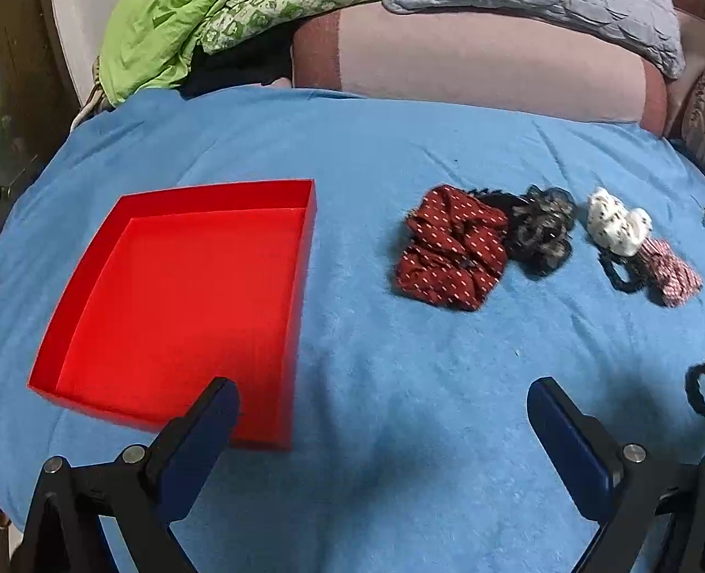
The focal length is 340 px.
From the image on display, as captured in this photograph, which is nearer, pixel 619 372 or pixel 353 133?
pixel 619 372

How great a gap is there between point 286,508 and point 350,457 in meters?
0.053

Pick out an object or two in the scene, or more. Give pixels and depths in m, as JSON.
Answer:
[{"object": "red dotted scrunchie", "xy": [451, 255], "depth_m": 0.236}, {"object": "empty red tray", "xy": [178, 310], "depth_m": 0.261}]

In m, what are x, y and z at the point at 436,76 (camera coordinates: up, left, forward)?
(0.370, -0.140, 0.503)

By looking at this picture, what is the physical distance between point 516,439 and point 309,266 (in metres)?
0.212

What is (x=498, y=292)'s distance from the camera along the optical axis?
265 mm

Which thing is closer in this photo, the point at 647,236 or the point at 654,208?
the point at 647,236

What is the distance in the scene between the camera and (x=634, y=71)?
0.401m

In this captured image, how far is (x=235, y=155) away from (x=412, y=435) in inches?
15.45

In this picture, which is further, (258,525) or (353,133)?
(353,133)

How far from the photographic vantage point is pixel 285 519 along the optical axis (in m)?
0.167

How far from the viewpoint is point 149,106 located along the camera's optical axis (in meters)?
0.512

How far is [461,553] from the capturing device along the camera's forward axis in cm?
14.6

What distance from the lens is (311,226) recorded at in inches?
12.07

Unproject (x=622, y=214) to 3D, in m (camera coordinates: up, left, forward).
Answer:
(0.076, -0.281, 0.268)

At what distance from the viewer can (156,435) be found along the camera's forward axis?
0.654 feet

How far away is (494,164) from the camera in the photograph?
1.237ft

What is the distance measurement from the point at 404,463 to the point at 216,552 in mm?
137
